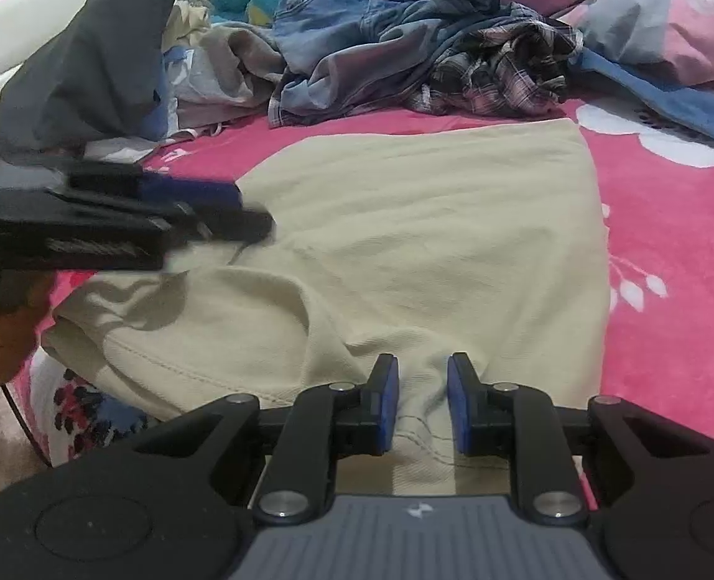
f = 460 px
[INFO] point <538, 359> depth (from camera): 14.4 cm
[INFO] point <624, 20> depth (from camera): 41.1 cm
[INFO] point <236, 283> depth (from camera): 18.3 cm
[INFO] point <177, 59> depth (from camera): 62.0 cm
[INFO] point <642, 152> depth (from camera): 32.3 cm
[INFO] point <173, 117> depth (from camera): 58.7 cm
